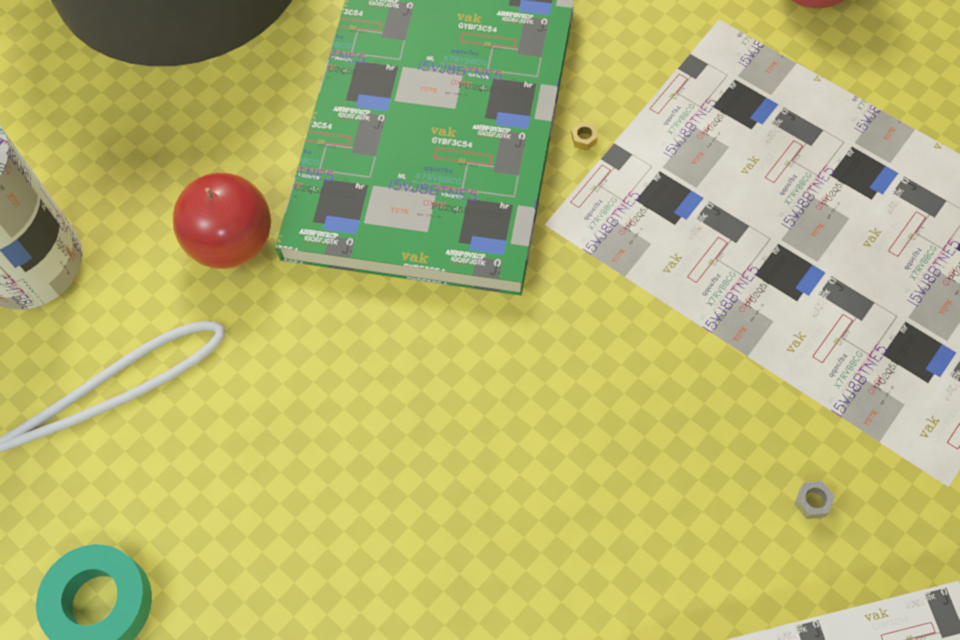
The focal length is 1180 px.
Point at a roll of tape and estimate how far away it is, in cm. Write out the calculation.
Location: (79, 573)
Opposite edges: (37, 592), (151, 592)
Size in pixels = 151 - 37 = 114 px
Actual size ~ 6.4 cm
Distance from the camera = focal length * actual size / size in pixels = 1180 * 6.4 / 114 = 66.2 cm
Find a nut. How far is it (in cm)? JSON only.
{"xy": [587, 130], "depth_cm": 80.9}
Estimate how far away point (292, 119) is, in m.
0.827
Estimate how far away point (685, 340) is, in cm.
74.5
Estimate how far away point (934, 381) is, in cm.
72.7
